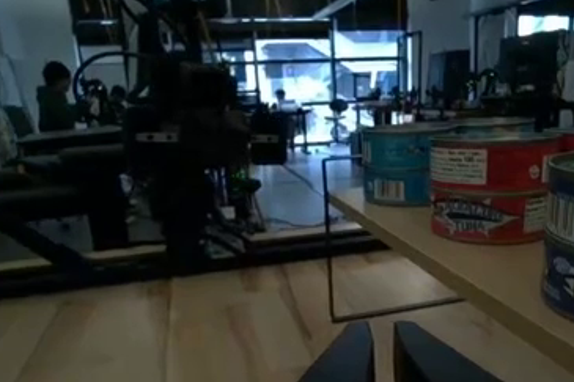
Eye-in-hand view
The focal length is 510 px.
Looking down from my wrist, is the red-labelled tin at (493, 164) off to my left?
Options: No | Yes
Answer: No
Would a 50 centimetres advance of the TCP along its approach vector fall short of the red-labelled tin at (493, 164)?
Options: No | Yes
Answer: No
